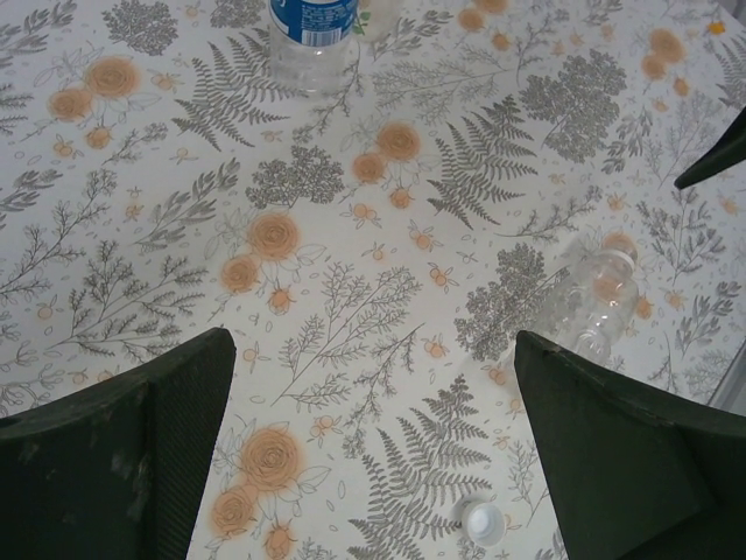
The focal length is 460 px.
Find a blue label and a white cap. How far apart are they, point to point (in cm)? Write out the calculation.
Blue label: at (315, 23), depth ≈ 32.7 cm
White cap: at (483, 522), depth ≈ 34.7 cm
Offset across the image ≈ 39.1 cm
Depth offset = 34.7 - 32.7 = 2.0 cm
Straight-line distance = √(offset across the image² + depth offset²) = √(39.1² + 2.0²) = 39.2 cm
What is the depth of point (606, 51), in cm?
50.5
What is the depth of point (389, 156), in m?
0.417
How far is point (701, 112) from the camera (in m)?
0.509
